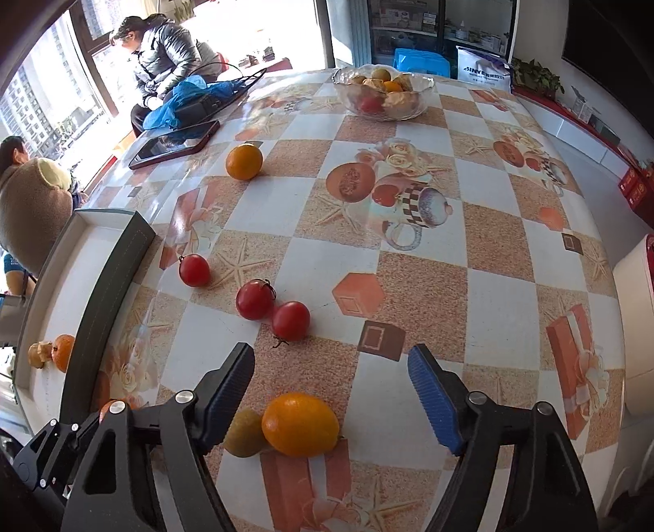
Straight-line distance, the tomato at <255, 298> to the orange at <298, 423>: 3 inches.
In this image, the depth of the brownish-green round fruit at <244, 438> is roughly 4 inches.
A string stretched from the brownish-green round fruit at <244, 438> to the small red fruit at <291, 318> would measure 3 inches.
